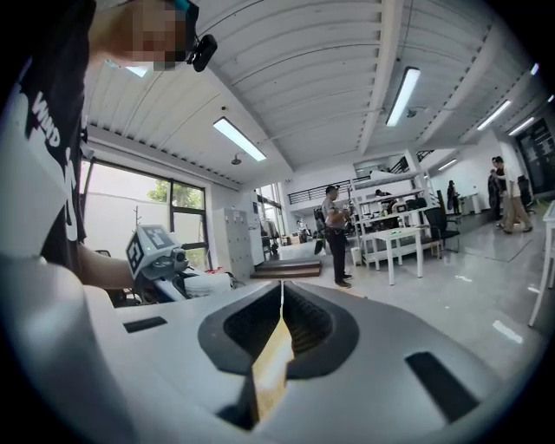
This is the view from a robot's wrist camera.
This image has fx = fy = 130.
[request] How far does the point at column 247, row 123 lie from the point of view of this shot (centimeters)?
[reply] 189.0 cm.
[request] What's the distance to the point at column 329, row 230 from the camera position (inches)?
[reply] 82.4 in.
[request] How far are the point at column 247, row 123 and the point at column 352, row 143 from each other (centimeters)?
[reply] 252.6 cm.
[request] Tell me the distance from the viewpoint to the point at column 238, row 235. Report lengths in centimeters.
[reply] 327.8 cm.
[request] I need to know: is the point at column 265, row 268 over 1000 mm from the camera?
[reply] Yes.
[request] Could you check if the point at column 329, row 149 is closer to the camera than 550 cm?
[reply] Yes.
